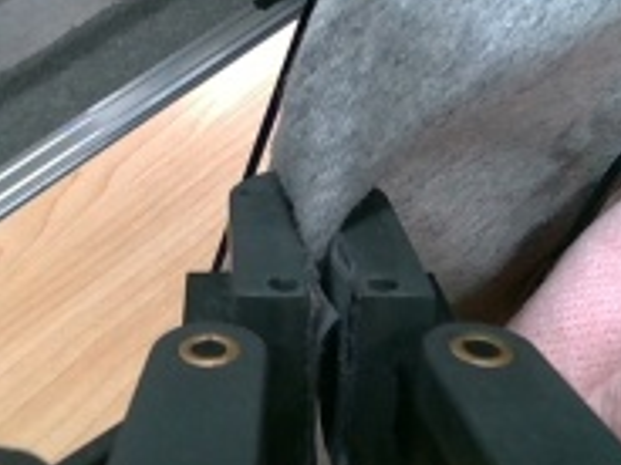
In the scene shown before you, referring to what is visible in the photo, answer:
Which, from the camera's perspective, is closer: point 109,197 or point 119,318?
point 119,318

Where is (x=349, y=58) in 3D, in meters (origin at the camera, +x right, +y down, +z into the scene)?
(0.005, -0.023, 0.096)

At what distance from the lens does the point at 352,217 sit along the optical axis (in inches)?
4.22

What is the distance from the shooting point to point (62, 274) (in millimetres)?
353

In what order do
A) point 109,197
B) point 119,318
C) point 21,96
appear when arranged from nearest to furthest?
point 119,318
point 109,197
point 21,96

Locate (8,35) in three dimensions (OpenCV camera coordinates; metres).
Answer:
(-0.594, -0.388, 1.362)

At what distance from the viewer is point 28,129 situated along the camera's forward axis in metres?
1.214

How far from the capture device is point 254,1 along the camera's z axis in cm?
138.6

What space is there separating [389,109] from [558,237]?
0.298ft

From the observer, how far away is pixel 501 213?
6.17 inches

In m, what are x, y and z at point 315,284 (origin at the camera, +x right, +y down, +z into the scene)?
(0.000, 0.007, 0.097)

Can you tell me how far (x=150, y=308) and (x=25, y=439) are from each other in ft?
0.259

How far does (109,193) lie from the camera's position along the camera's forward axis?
1.256 feet

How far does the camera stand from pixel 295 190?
0.340 feet

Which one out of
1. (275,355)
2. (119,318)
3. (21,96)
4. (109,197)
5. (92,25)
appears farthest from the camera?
(92,25)

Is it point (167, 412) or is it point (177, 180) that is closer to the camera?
point (167, 412)

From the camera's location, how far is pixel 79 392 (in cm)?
31.8

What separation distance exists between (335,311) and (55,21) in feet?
4.747

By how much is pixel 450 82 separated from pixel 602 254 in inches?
2.50

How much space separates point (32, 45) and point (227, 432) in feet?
4.713

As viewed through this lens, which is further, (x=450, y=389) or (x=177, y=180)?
(x=177, y=180)

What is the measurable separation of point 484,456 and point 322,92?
52mm

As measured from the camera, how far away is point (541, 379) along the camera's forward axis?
2.77 inches
